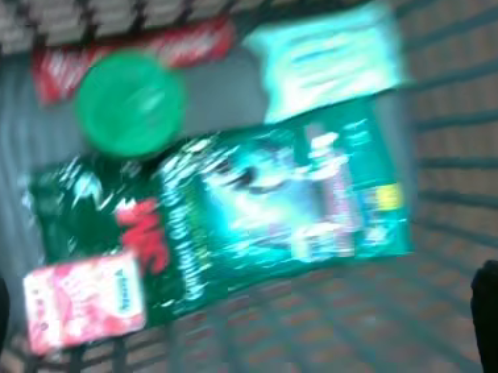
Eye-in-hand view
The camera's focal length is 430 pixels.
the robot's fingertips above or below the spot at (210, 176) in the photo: Below
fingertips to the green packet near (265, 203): 25 centimetres
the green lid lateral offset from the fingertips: Left: 7 centimetres
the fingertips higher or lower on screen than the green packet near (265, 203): Lower
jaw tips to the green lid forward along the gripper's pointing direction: 17 centimetres
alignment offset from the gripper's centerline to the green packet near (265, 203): Right: 1 centimetre, then down: 13 centimetres
